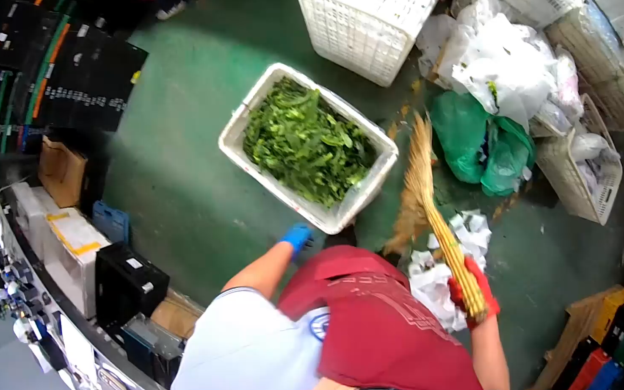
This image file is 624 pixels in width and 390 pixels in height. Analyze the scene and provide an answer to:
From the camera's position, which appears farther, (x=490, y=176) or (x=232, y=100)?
(x=232, y=100)

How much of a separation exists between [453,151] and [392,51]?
0.509 m

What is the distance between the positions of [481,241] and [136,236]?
214.5 centimetres

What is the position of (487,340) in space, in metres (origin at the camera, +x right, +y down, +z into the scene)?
(0.320, 0.263, 0.335)

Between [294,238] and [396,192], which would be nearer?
[294,238]

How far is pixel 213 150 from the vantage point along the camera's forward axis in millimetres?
1318

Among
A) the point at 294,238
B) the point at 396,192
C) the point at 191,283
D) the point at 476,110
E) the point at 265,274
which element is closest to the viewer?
the point at 265,274

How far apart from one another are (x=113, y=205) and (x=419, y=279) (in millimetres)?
2003

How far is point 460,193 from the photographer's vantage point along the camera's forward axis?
121.2 cm

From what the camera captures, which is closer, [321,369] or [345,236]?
[321,369]

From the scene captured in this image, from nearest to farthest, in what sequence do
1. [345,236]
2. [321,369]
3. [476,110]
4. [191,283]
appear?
[321,369]
[476,110]
[345,236]
[191,283]

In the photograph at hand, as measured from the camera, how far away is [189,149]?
1338 millimetres

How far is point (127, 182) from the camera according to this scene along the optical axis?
143.5cm

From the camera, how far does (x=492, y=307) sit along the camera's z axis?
0.369m

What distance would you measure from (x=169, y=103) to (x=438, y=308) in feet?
6.100

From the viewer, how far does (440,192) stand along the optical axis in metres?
1.204

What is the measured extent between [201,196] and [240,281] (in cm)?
113.1

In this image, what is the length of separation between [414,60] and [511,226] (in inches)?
41.47

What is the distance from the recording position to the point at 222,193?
52.92 inches

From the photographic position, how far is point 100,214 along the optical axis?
55.52 inches

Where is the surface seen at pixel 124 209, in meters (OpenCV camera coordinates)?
(-1.316, 0.102, 1.482)

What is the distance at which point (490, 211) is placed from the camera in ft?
3.782

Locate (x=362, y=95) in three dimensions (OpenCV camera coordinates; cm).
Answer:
(29.1, -57.1, 139.8)
